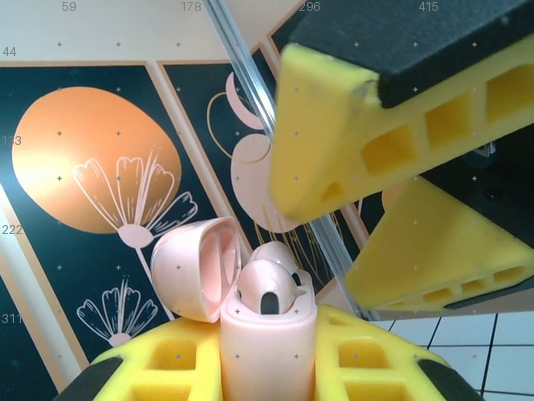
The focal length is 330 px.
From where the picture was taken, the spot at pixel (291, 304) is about 67 mm away.
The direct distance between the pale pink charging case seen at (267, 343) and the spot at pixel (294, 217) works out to 29 mm.
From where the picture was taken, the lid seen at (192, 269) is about 66 mm away.
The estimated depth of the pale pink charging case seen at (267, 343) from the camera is 59 mm.
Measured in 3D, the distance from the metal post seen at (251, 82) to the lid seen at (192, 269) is 834 mm.
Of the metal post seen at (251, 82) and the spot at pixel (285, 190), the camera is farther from the metal post seen at (251, 82).
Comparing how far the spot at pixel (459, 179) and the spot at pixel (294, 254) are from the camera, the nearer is the spot at pixel (459, 179).
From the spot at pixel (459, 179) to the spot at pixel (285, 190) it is 91 mm.
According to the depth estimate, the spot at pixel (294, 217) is 77 mm from the camera.
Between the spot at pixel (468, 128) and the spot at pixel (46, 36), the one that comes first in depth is the spot at pixel (468, 128).
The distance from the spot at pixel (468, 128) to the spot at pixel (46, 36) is 691 mm.
